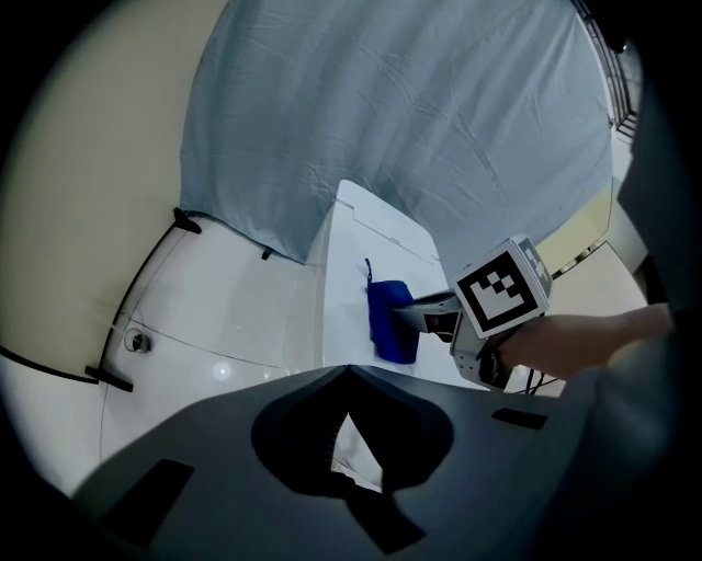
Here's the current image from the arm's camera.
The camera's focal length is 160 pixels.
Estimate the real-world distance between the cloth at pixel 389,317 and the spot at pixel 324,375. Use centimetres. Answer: 17.7 cm
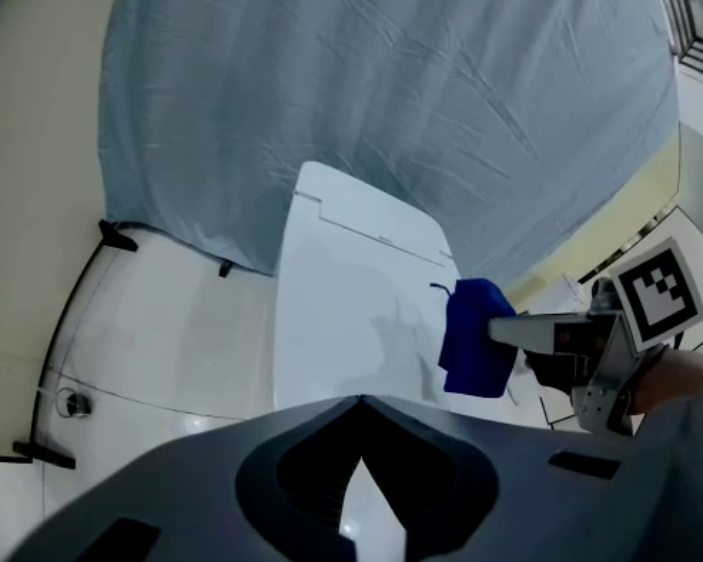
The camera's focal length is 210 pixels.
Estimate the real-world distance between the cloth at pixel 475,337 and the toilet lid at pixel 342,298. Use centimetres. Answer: 16.7 cm
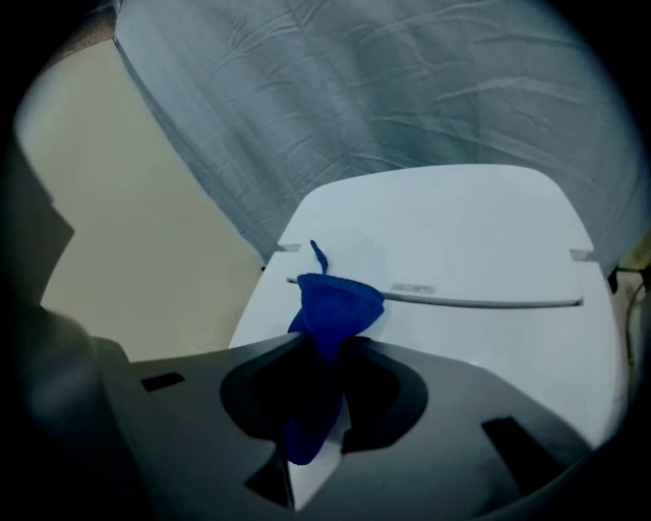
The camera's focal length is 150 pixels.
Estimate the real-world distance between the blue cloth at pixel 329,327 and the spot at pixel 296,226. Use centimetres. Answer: 16.9 cm
